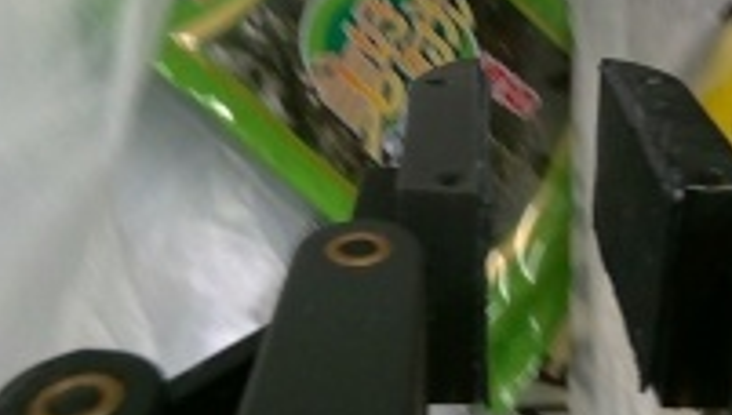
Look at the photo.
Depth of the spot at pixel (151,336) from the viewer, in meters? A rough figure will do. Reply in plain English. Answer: In camera coordinates, the spot at pixel (151,336) has a depth of 0.19 meters.
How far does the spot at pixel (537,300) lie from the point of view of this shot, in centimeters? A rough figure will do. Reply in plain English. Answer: The spot at pixel (537,300) appears at a camera distance of 20 centimeters.
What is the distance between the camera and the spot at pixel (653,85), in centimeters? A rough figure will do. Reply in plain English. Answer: From where the picture was taken, the spot at pixel (653,85) is about 10 centimeters away.
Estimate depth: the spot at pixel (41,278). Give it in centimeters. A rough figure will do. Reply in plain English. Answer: The depth of the spot at pixel (41,278) is 19 centimeters.
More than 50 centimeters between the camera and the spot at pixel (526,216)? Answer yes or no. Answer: No.
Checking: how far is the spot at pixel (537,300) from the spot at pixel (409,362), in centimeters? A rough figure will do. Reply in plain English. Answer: The direct distance between the spot at pixel (537,300) and the spot at pixel (409,362) works out to 14 centimeters.
